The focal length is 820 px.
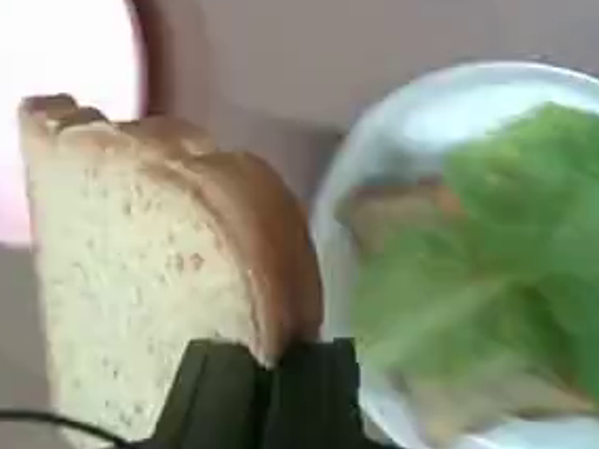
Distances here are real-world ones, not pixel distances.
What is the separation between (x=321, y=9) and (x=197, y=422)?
28.2 centimetres

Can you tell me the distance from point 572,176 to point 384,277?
0.280 feet

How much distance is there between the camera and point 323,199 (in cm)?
36.8

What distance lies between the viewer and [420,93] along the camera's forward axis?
337mm

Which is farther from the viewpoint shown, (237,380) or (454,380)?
(454,380)

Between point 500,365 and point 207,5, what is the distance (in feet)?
0.731

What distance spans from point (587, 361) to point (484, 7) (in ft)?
0.483

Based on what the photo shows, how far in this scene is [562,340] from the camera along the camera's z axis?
0.301 meters

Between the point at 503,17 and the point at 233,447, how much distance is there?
259mm

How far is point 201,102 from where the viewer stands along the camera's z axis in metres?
0.421

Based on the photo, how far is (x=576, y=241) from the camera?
0.967 feet

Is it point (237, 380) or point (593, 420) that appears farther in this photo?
point (593, 420)

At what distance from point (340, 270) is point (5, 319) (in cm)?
26.6

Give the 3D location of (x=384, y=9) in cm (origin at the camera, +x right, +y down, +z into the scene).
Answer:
(3.8, -9.6, 35.6)

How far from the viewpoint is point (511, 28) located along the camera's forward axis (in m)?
0.329

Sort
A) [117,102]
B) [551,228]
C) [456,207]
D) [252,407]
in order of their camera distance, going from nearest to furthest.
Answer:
[252,407] < [551,228] < [456,207] < [117,102]

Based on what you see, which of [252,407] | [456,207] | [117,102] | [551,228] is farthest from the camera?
[117,102]

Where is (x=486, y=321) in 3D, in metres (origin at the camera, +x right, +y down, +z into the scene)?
(0.071, 0.036, 0.315)

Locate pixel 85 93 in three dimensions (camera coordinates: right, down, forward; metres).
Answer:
(-0.119, -0.073, 0.451)

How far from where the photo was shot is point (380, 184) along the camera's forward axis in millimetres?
362

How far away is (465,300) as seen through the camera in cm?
31.6

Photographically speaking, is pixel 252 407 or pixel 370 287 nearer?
pixel 252 407

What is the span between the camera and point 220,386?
134 millimetres
